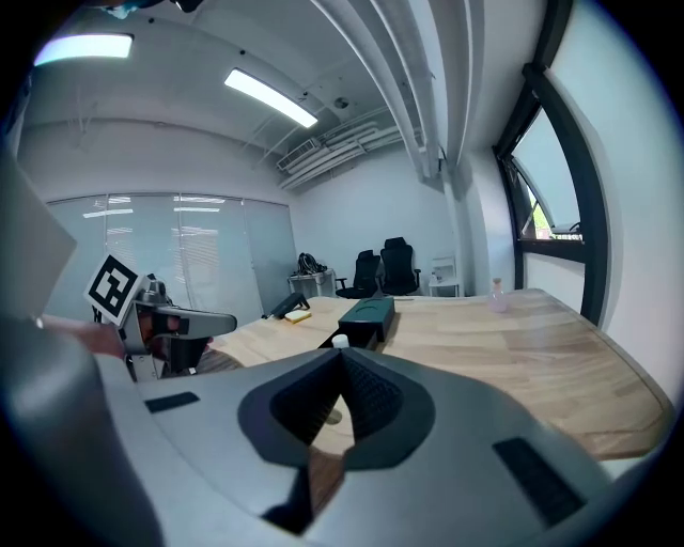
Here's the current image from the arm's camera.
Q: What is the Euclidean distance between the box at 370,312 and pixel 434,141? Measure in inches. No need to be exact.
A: approx 68 in
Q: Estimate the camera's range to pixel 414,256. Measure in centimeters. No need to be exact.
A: The camera is 251 cm from pixel 414,256.
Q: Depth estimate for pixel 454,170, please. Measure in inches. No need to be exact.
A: I'd estimate 71 in.
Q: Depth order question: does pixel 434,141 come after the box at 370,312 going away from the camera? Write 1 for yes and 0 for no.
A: 1
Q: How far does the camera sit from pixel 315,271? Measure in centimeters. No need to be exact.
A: Approximately 295 cm.
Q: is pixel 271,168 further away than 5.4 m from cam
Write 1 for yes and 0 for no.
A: 0
